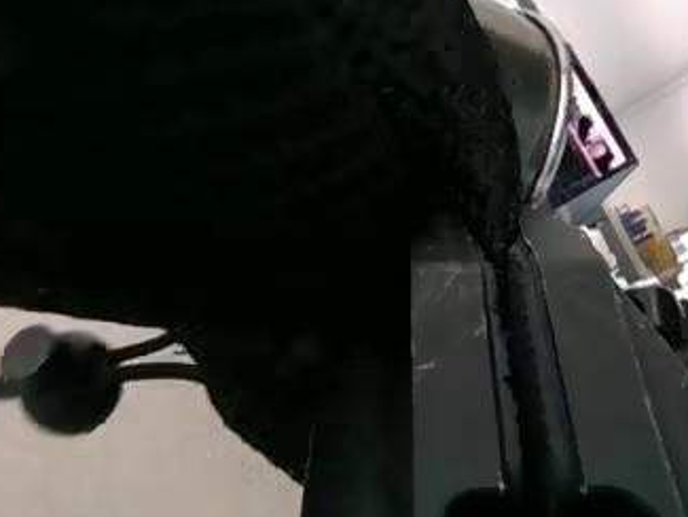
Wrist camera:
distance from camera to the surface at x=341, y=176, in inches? about 3.0 inches
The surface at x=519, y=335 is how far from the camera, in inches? about 2.7 inches
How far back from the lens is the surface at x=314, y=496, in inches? about 2.5 inches
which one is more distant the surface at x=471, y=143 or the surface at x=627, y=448 the surface at x=471, y=143
